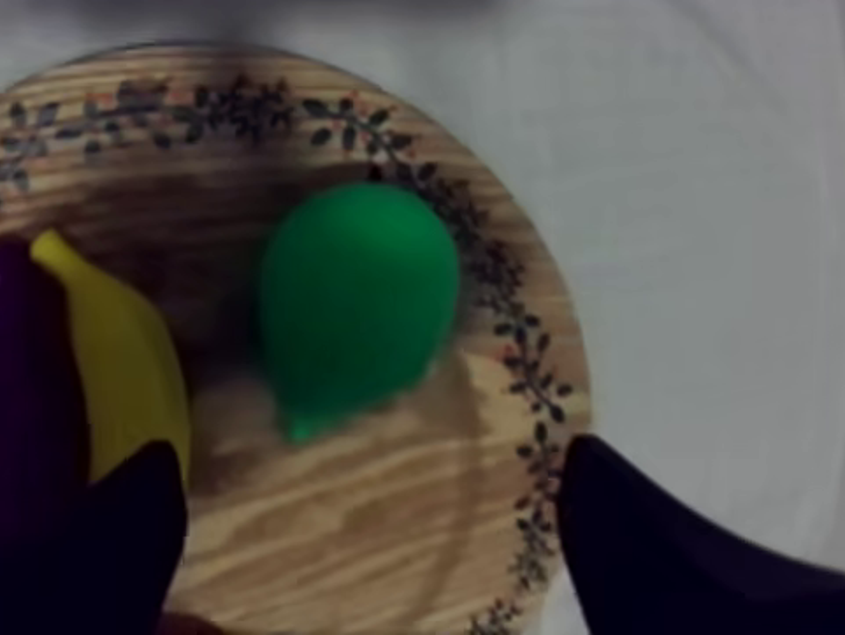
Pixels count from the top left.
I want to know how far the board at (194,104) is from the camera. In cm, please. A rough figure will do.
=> 20
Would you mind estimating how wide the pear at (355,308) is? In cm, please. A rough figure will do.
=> 6
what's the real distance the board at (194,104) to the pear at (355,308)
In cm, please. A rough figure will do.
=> 9
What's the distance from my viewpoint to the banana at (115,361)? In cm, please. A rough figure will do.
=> 19
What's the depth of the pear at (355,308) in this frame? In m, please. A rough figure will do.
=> 0.18
